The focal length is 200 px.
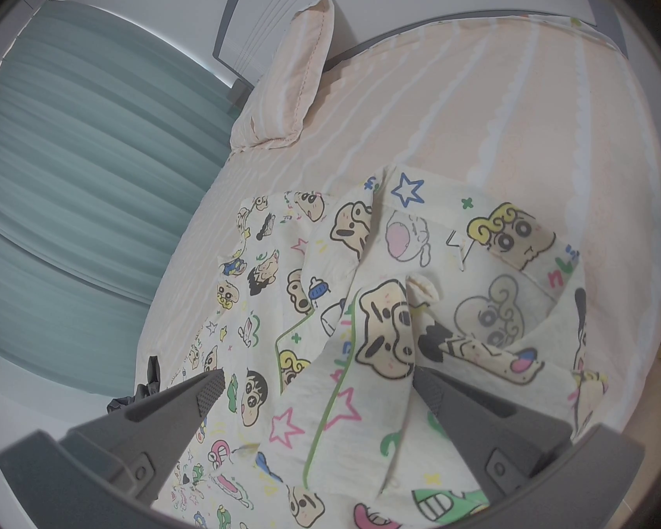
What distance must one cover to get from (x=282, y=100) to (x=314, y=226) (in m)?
0.387

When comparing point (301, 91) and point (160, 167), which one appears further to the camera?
point (160, 167)

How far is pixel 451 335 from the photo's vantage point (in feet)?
0.307

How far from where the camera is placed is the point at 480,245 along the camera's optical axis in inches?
4.16

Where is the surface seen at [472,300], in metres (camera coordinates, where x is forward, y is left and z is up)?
(0.102, -0.081, -0.019)

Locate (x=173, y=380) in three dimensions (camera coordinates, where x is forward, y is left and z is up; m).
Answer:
(0.316, 0.333, -0.247)

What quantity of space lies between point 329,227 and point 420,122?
0.163m

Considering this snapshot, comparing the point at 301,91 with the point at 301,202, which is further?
the point at 301,91

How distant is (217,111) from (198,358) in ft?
5.329

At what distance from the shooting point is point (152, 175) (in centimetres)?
100.0

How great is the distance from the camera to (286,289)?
0.183 meters

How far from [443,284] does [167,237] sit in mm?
1696

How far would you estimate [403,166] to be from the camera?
0.138 m

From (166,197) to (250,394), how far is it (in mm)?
1556

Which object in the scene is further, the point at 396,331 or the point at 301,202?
the point at 301,202

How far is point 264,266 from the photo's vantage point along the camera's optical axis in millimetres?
235

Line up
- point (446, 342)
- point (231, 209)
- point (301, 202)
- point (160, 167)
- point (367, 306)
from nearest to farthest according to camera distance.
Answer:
point (446, 342) < point (367, 306) < point (301, 202) < point (231, 209) < point (160, 167)

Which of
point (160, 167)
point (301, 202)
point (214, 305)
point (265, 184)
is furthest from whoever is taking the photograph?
point (160, 167)

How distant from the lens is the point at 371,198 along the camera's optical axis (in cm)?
14.9

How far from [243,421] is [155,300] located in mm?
1302

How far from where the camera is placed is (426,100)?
195 mm

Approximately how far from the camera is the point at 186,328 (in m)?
0.375

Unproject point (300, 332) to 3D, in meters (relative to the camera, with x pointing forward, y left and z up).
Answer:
(0.160, 0.024, -0.056)
